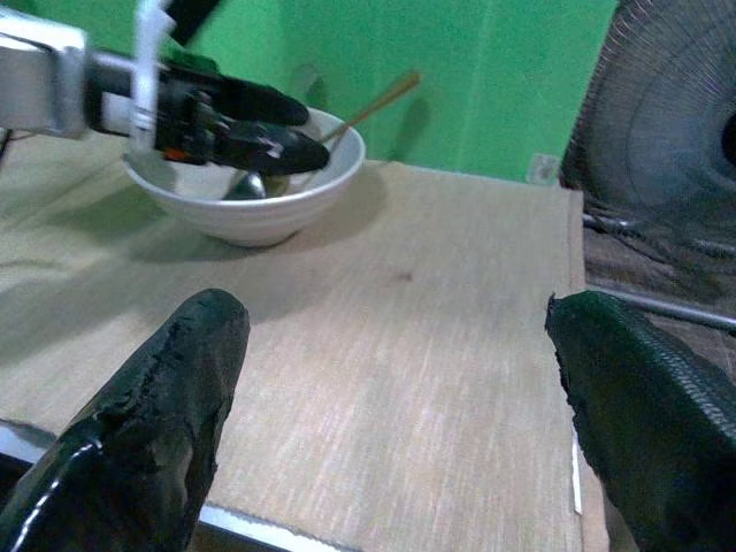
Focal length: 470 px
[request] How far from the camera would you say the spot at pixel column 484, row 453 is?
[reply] Looking through the camera, the spot at pixel column 484, row 453 is about 0.223 m away.
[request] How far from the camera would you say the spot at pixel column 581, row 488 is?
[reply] Looking through the camera, the spot at pixel column 581, row 488 is about 0.212 m away.
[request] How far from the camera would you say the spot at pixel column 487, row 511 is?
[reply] Looking through the camera, the spot at pixel column 487, row 511 is about 0.203 m away.
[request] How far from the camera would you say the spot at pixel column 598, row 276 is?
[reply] Looking through the camera, the spot at pixel column 598, row 276 is about 0.740 m away.
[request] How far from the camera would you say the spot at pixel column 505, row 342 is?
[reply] Looking through the camera, the spot at pixel column 505, row 342 is about 0.278 m away.
